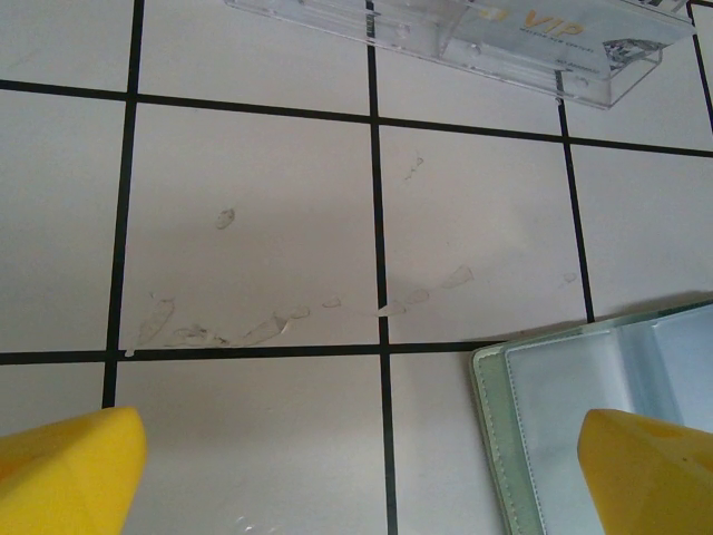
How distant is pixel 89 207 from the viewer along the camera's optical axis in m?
0.16

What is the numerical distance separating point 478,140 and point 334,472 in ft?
0.51

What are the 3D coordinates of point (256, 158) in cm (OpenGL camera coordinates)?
(-4.0, 4.5, -17.9)

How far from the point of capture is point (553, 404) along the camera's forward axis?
17.9 cm

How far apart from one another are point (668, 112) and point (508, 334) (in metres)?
0.16

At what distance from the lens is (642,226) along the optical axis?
0.718 feet

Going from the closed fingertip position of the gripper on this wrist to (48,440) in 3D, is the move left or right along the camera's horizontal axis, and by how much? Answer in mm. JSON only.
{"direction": "left", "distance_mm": 54}

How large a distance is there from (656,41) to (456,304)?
0.467 ft

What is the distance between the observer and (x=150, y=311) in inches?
6.23

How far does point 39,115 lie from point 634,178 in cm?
26.8

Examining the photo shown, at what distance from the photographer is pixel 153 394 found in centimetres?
15.3

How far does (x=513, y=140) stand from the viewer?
0.692 ft

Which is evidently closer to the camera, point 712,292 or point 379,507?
point 379,507

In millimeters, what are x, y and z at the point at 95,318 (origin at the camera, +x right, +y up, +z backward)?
(-91, -17, -154)

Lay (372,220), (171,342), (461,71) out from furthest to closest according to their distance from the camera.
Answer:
(461,71), (372,220), (171,342)

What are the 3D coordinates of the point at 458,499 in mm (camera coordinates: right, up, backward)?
(40, -89, -170)

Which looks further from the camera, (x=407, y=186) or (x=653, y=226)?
(x=653, y=226)

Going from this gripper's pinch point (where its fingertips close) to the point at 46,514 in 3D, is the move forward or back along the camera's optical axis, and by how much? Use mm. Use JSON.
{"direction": "back", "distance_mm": 27}

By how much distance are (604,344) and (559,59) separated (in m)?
0.14

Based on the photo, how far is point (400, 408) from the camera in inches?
6.79

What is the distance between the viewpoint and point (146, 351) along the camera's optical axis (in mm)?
155

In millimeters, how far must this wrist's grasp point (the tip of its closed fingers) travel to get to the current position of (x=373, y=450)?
81

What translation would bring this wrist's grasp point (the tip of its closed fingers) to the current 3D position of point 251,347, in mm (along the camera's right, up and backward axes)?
(-40, 5, -70)

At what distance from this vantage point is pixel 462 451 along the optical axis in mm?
175

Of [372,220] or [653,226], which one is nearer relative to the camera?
[372,220]

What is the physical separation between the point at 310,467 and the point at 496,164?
154 millimetres

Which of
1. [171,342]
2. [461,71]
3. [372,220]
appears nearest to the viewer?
[171,342]
